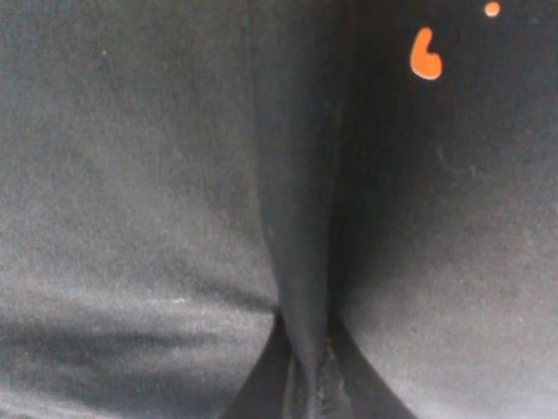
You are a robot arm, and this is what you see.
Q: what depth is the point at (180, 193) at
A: Roughly 12 cm from the viewpoint.
